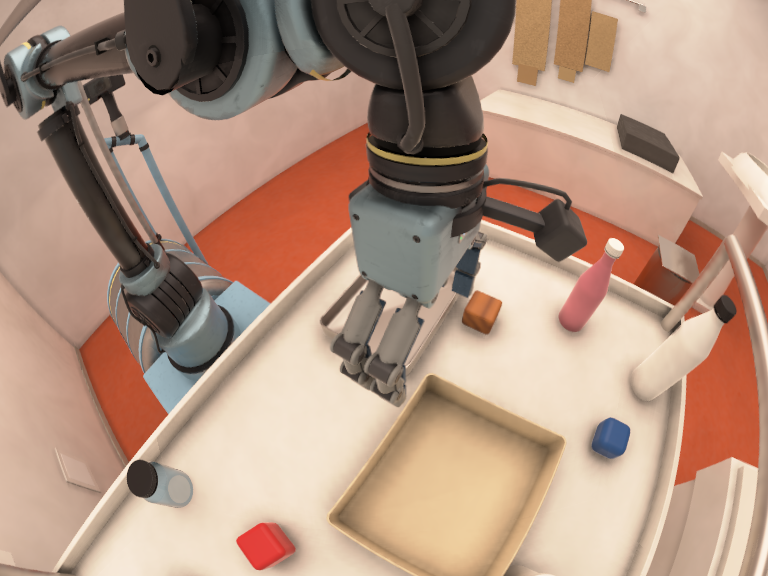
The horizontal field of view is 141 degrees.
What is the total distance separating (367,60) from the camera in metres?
0.09

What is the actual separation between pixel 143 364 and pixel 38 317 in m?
1.47

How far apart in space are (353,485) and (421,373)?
7.59 inches

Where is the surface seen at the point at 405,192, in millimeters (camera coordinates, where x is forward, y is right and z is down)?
(143, 10, -45)

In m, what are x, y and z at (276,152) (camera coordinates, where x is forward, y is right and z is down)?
(2.374, -0.916, -1.155)

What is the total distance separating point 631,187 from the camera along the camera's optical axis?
5.226 feet

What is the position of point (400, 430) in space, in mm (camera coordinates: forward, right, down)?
(378, 22, 186)

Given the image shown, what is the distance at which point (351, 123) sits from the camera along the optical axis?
299.4 cm

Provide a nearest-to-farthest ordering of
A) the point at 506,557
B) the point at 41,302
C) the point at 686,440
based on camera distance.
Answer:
the point at 506,557, the point at 686,440, the point at 41,302

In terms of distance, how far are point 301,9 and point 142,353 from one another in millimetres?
911

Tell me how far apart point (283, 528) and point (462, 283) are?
37.0 cm

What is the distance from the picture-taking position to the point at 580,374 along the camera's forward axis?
40.8cm

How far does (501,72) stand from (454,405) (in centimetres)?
300.5

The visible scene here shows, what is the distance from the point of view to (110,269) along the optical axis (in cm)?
149.5

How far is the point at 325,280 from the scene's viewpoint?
0.57 meters

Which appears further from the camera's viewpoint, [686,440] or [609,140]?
[609,140]

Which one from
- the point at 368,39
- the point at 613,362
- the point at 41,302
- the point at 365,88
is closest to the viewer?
the point at 368,39

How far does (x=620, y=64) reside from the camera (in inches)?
60.85

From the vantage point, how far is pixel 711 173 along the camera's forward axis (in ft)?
5.00

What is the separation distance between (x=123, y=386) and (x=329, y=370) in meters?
1.62

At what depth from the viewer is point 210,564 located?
251 mm

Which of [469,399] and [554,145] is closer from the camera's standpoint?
[469,399]

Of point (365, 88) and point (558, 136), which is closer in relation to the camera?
point (558, 136)
